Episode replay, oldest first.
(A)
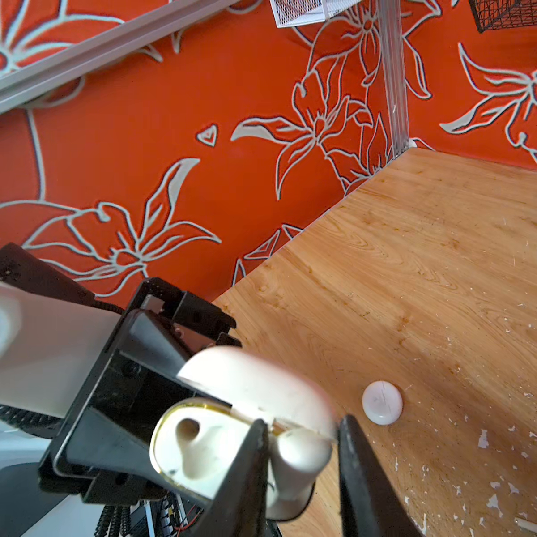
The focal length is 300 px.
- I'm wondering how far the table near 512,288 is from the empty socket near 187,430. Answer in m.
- 0.495m
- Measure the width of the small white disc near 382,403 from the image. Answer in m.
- 0.050m
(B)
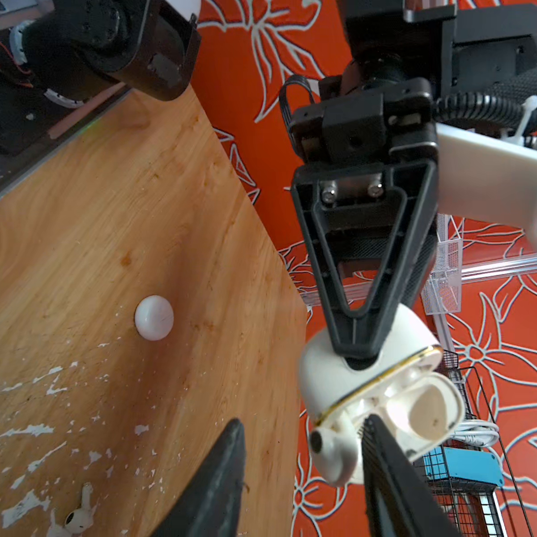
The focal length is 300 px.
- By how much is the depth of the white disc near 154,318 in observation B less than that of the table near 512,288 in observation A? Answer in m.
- 0.100m
